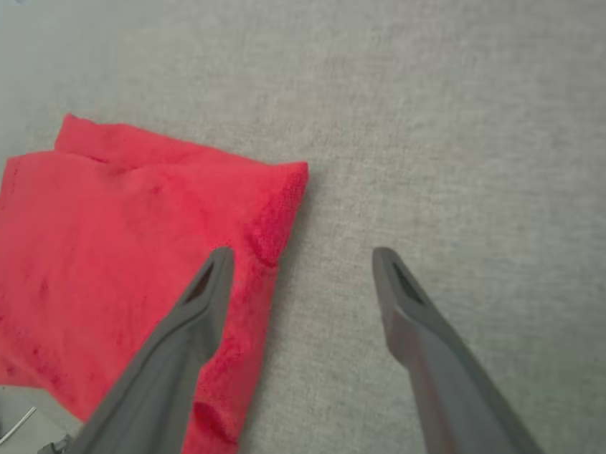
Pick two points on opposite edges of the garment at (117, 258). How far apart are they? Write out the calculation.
Physical span ~ 15.7 cm
Endpoints: (72, 413), (154, 133)
Span in pixels = sqrt((154 - 72)**2 + (413 - 133)**2) = 292 px
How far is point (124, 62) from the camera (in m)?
0.274
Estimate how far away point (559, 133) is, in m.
0.131
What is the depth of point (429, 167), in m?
0.147
